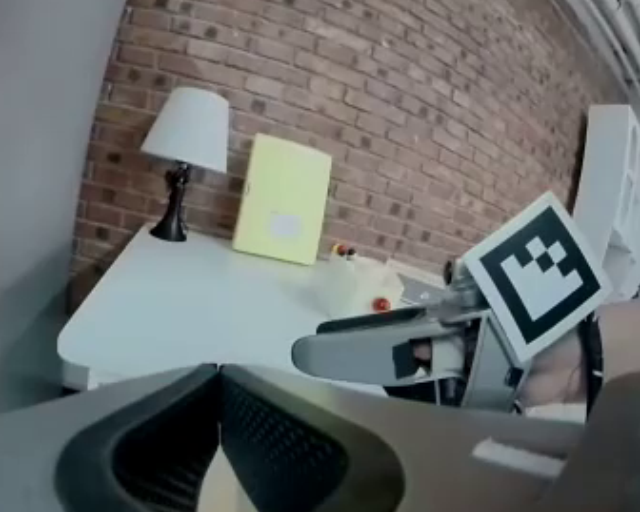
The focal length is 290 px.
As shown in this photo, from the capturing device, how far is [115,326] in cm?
26.9

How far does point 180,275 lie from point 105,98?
0.570 m

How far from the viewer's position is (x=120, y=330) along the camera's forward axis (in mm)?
268

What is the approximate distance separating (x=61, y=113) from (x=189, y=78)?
1.274ft

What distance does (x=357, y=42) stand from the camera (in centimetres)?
80.7

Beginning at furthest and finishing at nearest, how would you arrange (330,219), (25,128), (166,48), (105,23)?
1. (330,219)
2. (166,48)
3. (105,23)
4. (25,128)

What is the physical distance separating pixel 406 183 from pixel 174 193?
77.6 centimetres

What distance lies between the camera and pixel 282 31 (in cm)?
70.5

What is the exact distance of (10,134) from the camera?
219mm

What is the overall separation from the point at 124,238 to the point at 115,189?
151 mm

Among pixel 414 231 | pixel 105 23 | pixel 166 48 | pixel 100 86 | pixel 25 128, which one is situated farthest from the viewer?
pixel 414 231

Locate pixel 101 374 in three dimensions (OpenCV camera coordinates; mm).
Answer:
(-252, 156, 272)

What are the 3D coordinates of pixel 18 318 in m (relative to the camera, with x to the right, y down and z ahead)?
(-0.554, 0.144, 0.347)

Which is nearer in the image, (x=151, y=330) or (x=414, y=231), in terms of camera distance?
(x=151, y=330)

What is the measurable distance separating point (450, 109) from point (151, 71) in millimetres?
1031

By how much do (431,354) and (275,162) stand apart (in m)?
0.670

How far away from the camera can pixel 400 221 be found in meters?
1.063

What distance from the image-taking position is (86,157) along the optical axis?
58.3cm

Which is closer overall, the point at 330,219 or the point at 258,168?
the point at 258,168

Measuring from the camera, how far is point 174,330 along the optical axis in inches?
12.54

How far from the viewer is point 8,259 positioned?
0.287 metres

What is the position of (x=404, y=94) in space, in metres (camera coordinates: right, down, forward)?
(0.314, -0.530, 0.926)

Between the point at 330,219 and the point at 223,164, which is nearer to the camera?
the point at 223,164
